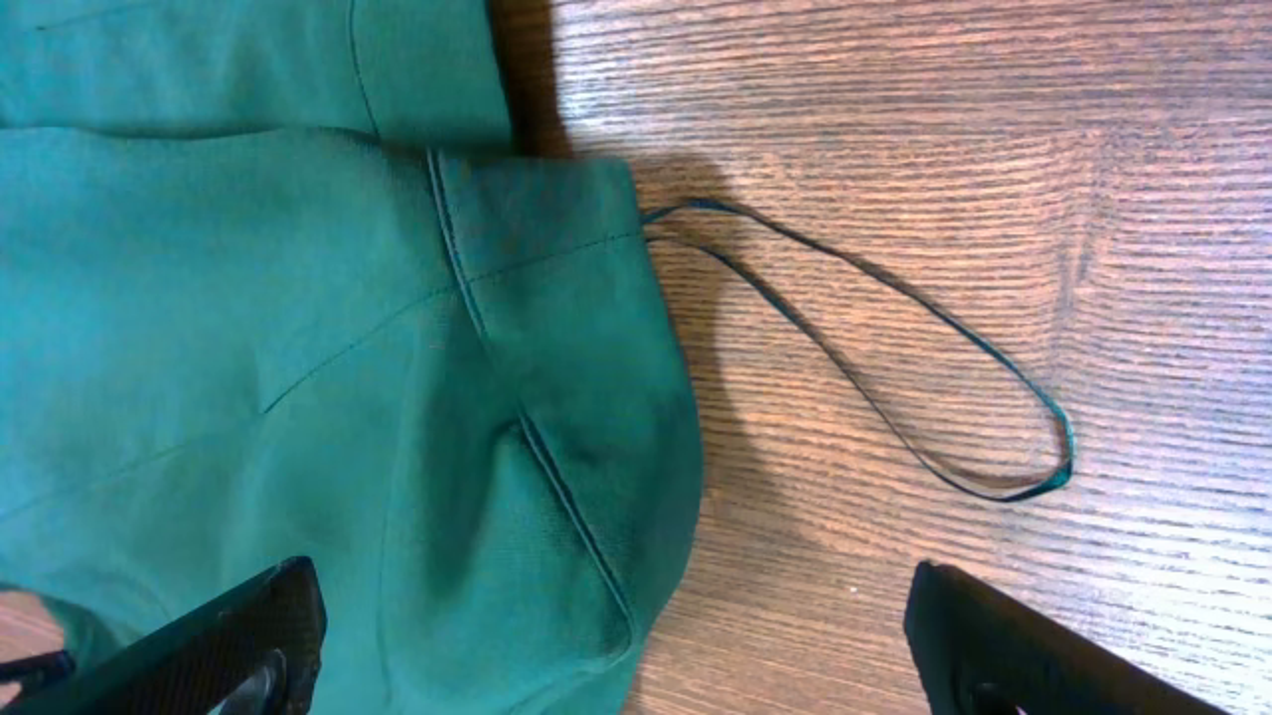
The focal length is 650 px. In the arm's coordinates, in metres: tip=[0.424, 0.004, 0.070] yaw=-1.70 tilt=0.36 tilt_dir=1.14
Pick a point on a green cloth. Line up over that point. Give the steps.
Green cloth: at (245, 334)
Spot straight below the gripper: (738, 397)
Offset right in the image ~ -0.157 m
Offset up in the image ~ 0.004 m
Image right, in the arm's axes = (cos(yaw), sin(yaw)) = (cos(-1.70), sin(-1.70)) = (-0.129, -0.992)
Image up, in the arm's axes = (-sin(yaw), cos(yaw)) = (0.992, -0.129)
Move = offset right * image right + offset up * image up = -0.157 * (-0.129, -0.992) + 0.004 * (0.992, -0.129) = (0.024, 0.155) m
New position = tip + move = (0.424, 0.004) + (0.024, 0.155) = (0.448, 0.159) m
Length of the move = sqrt(0.024**2 + 0.155**2) = 0.157 m
Lined up already (within 0.02 m)? 0.157 >= 0.02, so no
